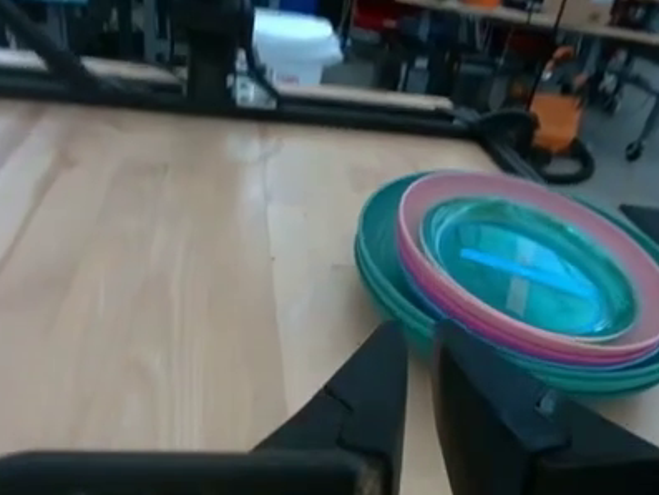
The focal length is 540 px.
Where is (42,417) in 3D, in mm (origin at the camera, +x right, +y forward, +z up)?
(-150, 292, -89)

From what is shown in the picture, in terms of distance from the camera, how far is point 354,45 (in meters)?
3.548

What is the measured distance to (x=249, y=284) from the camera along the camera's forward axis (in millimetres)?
407

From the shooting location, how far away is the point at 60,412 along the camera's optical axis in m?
0.295

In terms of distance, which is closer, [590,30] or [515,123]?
[515,123]

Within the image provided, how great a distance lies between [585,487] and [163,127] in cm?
64.2

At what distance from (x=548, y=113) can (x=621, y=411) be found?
2.961m

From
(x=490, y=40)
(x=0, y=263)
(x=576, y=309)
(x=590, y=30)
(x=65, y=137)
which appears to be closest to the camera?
(x=576, y=309)

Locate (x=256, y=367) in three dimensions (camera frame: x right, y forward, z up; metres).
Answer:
(-0.045, 0.339, -0.075)

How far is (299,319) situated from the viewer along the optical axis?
1.251 ft

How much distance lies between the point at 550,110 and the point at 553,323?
2.968 m

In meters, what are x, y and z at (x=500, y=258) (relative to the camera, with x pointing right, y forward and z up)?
(0.125, 0.388, -0.008)

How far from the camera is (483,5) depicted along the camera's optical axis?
9.557 feet

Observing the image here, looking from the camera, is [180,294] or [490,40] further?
[490,40]

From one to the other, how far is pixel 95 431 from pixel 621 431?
0.286 m

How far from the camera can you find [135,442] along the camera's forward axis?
285mm

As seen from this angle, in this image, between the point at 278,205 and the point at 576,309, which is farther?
the point at 278,205

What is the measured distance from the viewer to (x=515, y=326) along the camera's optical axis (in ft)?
0.980

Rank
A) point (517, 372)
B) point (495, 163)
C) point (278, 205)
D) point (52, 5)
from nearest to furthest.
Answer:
1. point (517, 372)
2. point (278, 205)
3. point (495, 163)
4. point (52, 5)

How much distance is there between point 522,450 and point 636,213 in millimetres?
3154

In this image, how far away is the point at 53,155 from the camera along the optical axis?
1.766 ft

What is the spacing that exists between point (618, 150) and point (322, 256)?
3695 millimetres

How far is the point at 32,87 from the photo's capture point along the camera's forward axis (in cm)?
63.7
